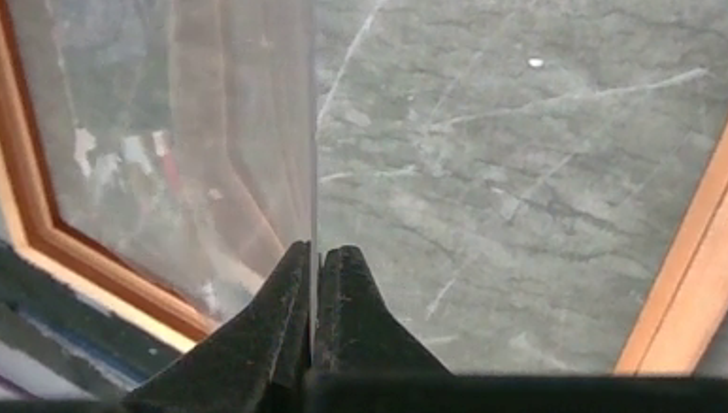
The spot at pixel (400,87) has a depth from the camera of 270 millimeters.
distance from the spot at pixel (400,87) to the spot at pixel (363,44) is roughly 19 millimeters
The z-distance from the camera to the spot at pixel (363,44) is 267 millimeters.
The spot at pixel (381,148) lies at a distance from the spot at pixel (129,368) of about 303 millimeters.
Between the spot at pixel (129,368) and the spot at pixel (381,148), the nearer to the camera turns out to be the spot at pixel (381,148).
